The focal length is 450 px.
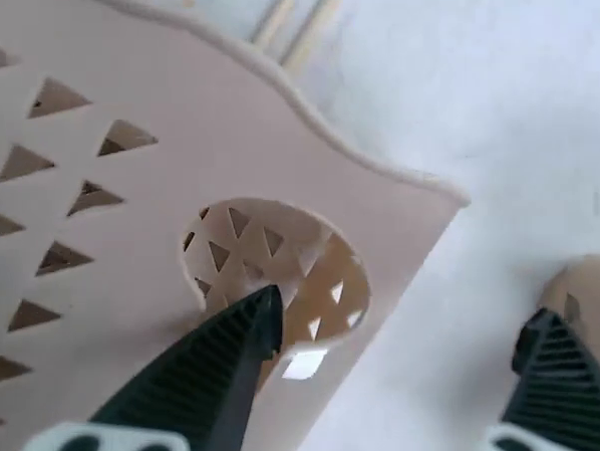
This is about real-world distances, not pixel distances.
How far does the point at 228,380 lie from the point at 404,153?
11.8 centimetres

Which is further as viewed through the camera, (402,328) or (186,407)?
(402,328)

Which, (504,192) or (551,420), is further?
(504,192)

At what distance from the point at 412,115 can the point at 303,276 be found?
7.6 cm

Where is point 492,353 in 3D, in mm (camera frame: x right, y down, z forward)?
(83, 55, 195)

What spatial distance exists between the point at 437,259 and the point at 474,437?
85 millimetres

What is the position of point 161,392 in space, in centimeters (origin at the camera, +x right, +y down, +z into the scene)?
(-2.7, 3.2, 8.7)

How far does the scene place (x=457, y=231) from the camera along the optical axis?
18.5cm

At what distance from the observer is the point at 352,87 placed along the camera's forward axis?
6.79 inches

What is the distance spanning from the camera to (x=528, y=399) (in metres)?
0.084

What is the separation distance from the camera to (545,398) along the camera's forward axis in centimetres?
8.4

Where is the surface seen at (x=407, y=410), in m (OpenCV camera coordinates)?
(0.047, 0.081, 0.199)

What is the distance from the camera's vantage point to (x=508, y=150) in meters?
0.180

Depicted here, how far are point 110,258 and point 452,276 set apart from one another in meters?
0.135

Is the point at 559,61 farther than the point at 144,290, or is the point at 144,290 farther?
the point at 559,61

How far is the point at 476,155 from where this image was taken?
0.180m

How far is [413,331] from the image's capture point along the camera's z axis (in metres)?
0.192

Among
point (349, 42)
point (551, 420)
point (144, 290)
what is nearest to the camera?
point (551, 420)

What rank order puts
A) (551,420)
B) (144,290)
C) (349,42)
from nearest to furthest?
(551,420) → (144,290) → (349,42)

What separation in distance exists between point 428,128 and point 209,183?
0.339ft

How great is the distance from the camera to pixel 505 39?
17.4 centimetres

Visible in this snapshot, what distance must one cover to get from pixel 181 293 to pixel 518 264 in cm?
14.1

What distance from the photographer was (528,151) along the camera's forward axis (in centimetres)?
18.1
